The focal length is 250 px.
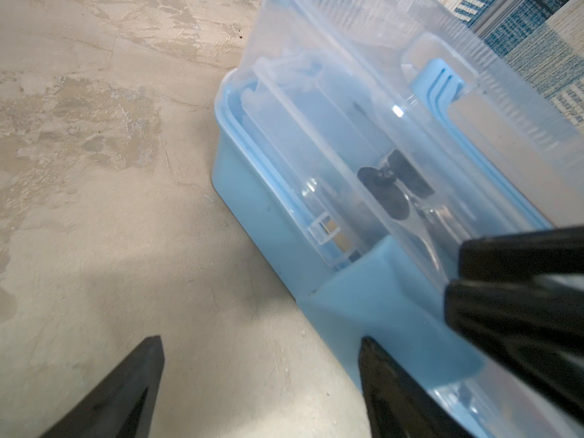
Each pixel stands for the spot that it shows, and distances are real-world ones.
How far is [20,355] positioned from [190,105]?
0.194 meters

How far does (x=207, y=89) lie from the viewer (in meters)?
0.225

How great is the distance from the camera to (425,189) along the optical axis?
10.9 cm

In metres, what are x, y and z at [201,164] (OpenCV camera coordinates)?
(-0.074, -0.042, 0.190)

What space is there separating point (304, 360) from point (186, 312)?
83mm

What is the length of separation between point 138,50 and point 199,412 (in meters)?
0.274

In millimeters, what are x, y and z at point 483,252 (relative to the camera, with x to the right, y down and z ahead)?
(50, 8, 73)

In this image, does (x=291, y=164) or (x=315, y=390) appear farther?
(x=315, y=390)

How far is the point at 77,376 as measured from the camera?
0.111m

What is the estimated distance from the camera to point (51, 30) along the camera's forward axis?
0.581ft

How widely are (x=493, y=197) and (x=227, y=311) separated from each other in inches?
5.61

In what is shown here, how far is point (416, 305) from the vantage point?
3.52 inches

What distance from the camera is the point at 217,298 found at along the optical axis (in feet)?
0.513

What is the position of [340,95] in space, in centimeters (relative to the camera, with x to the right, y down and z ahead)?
(1.9, -4.8, 10.4)

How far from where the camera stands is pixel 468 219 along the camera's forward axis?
104 mm

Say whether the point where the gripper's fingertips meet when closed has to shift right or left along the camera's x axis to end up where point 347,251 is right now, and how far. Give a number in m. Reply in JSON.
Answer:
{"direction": "right", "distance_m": 0.038}

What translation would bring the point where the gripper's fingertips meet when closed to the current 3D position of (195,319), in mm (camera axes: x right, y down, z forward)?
(-46, 10, 51)

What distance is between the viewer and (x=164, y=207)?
0.164m

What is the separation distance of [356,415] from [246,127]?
180 mm

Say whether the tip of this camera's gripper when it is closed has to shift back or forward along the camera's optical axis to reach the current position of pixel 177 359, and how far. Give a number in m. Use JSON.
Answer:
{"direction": "forward", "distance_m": 0.039}

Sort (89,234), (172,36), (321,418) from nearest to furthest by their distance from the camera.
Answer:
(89,234)
(321,418)
(172,36)

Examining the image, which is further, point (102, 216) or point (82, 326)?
point (102, 216)

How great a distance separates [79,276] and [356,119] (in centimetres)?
16.5

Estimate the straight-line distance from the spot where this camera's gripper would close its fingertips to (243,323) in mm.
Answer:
68

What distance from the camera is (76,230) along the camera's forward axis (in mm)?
134

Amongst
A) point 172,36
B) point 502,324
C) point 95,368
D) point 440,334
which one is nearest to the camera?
point 502,324
